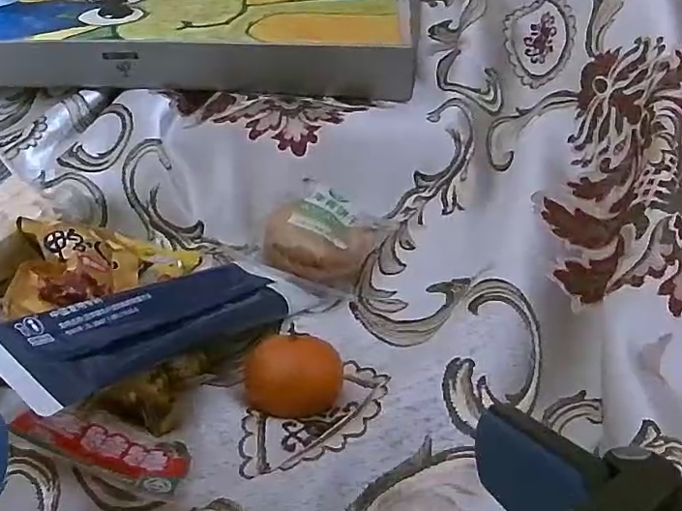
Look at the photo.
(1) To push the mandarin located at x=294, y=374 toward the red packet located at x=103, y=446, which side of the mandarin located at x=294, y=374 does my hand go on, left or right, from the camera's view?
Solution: right
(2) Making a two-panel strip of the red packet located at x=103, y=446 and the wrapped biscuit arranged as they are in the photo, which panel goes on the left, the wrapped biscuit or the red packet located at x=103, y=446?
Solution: the red packet
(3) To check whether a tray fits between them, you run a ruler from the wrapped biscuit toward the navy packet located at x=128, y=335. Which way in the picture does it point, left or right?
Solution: left
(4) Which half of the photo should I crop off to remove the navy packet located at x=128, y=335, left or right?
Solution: left
